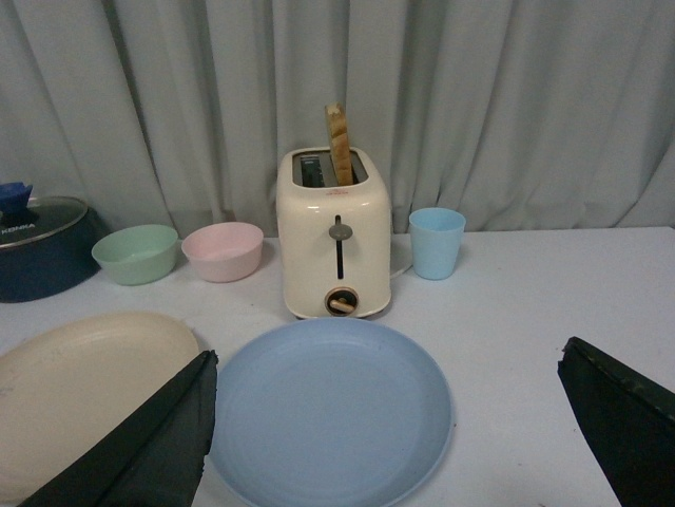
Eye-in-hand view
Prompt: Work out which of the blue plate at (329, 413) and the point at (107, 465) is closer to the camera.
Response: the point at (107, 465)

Prompt: Quick one: depth of the point at (413, 259)? Answer in cm. Roughly is fine. Say it as you would aloud.
Response: sixty centimetres

Prompt: Give the depth of the cream plate at (85, 386) relative to the camera. Answer in cm. Roughly is fine. Say it as you would aloud.
Response: forty-four centimetres

Prompt: What depth does the camera see the point at (614, 119) at? Answer in cm. Roughly is fine. Say it as you would aloud.
Response: sixty centimetres

